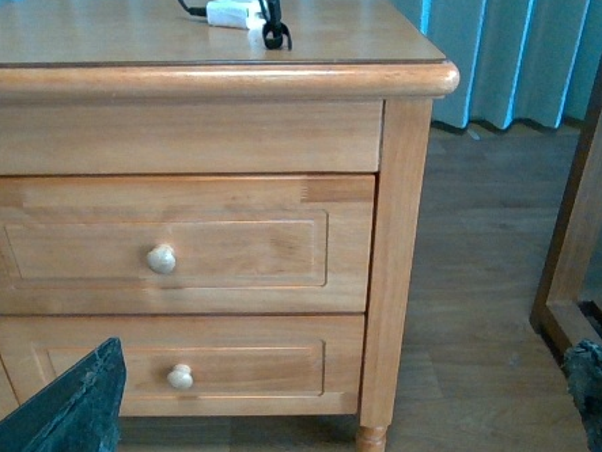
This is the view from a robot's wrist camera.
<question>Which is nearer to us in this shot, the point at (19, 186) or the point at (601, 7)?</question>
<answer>the point at (19, 186)</answer>
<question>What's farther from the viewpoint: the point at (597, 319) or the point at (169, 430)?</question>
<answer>the point at (597, 319)</answer>
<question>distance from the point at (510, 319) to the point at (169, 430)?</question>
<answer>57.0 cm</answer>
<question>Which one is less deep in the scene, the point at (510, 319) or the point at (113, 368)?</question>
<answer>the point at (113, 368)</answer>
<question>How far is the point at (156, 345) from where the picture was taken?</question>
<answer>54.3 cm</answer>
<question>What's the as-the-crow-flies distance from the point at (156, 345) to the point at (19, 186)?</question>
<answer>20.2 cm</answer>
